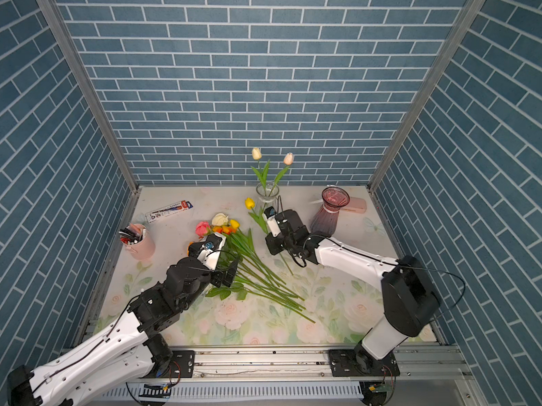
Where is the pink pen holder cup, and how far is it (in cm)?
(137, 240), 89.6 cm
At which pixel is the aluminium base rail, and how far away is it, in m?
(180, 371), 0.736 m
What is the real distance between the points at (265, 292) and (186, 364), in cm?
33.3
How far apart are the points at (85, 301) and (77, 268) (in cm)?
14.0
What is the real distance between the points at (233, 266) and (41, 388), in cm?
40.6
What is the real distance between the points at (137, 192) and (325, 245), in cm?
97.3
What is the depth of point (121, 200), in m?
1.167
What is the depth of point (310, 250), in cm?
63.8
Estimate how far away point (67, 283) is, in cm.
79.4
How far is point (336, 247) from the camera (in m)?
0.598
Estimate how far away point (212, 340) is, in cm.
80.1
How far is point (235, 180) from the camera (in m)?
1.252
